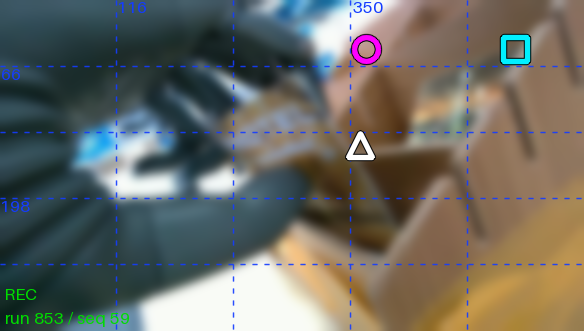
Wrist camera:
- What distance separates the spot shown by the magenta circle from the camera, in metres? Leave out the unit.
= 0.244
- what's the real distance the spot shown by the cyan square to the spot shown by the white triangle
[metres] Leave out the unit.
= 0.085
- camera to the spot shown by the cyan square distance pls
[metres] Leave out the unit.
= 0.126
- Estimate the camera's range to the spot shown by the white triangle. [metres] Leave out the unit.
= 0.180
